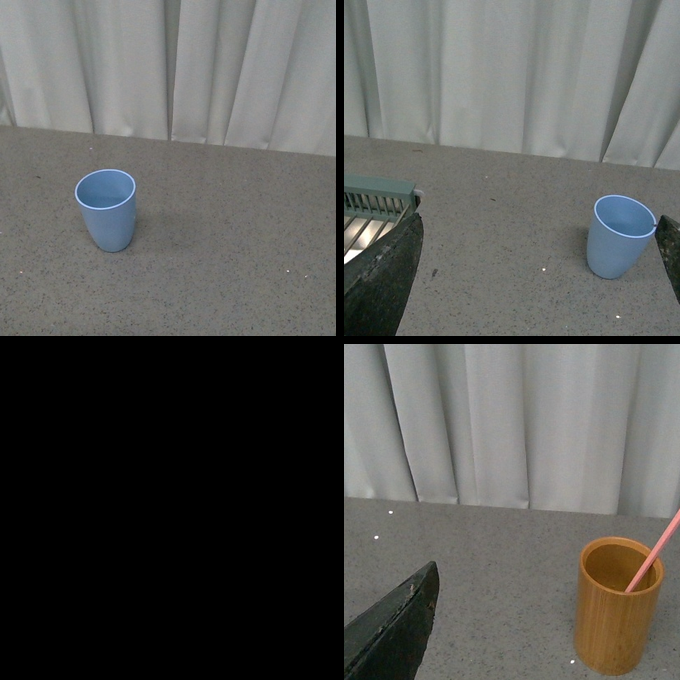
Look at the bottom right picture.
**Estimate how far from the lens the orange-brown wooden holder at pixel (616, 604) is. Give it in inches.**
11.9 inches

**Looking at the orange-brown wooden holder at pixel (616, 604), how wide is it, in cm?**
7.5 centimetres

